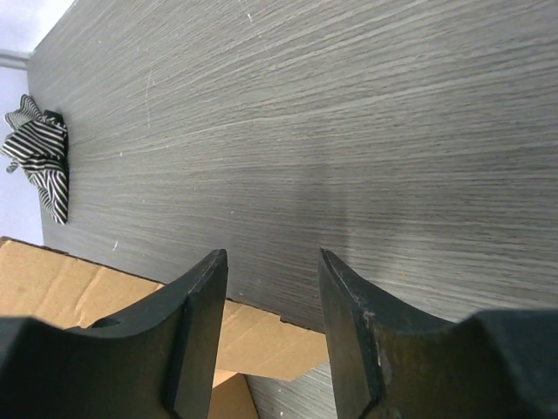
Give the depth of the thin cardboard lid located at <64, 290> relative to the camera.
A: 125 millimetres
B: 211 millimetres
A

For alignment with the thin cardboard lid located at <64, 290>, what lateral step should the arm take?
A: 75 millimetres to the left
B: 75 millimetres to the right
A

